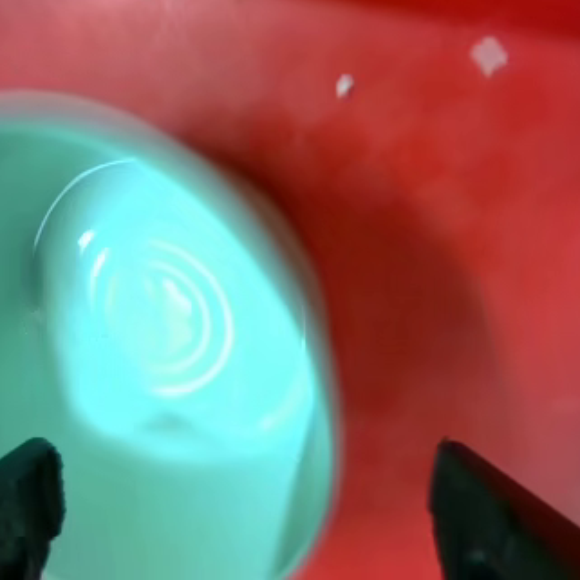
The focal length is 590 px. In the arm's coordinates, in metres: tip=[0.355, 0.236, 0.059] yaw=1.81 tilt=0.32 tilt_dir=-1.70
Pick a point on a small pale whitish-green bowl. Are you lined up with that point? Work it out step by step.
Small pale whitish-green bowl: at (107, 327)
Spot straight below the gripper: (313, 320)
Offset right in the image ≈ -0.058 m
Offset up in the image ≈ -0.010 m
Image right, in the arm's axes = (cos(yaw), sin(yaw)) = (cos(1.81), sin(1.81)) = (-0.237, 0.972)
Image up, in the arm's axes = (-sin(yaw), cos(yaw)) = (-0.972, -0.237)
Move = offset right · image right + offset up · image up = -0.058 · (-0.237, 0.972) + (-0.010) · (-0.972, -0.237) = (0.023, -0.054) m
Goal = tip + move = (0.355, 0.236) + (0.023, -0.054) = (0.378, 0.182) m
Length of the move = √(0.023² + (-0.054)²) = 0.059 m
Lined up (within 0.02 m)? 0.059 ≥ 0.02, so no
